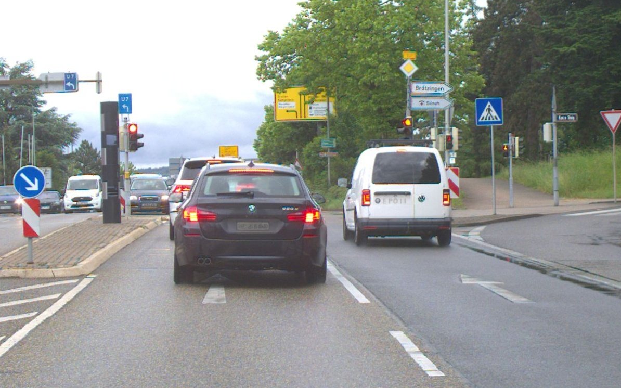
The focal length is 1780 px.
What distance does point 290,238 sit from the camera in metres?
20.3

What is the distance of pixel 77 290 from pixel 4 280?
7.89ft

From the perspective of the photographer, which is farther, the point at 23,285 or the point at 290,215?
the point at 23,285

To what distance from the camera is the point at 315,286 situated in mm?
21466

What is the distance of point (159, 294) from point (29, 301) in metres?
1.68

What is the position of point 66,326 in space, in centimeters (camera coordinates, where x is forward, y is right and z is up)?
(1630, -224, -121)

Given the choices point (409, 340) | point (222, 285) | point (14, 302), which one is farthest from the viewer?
point (222, 285)

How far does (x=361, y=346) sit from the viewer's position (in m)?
14.9

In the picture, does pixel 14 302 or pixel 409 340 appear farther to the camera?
pixel 14 302

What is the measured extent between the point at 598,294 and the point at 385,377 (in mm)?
8196

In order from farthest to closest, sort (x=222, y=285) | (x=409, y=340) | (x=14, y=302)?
(x=222, y=285), (x=14, y=302), (x=409, y=340)

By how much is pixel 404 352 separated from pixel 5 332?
377 centimetres

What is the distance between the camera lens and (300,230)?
20403 millimetres

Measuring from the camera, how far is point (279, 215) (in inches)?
802

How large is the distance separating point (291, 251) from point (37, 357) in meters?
6.82

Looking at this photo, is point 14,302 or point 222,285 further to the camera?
point 222,285

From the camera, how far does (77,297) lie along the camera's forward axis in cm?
1976

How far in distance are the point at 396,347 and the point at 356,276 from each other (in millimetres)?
9221

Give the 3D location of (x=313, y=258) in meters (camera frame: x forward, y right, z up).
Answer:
(20.32, 0.03, -0.73)

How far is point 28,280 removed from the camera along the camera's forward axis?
22548mm

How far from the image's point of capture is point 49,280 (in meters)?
23.2

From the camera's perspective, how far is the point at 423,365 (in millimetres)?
13218

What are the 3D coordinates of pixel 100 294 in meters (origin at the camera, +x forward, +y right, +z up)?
(19.82, -2.34, -1.12)
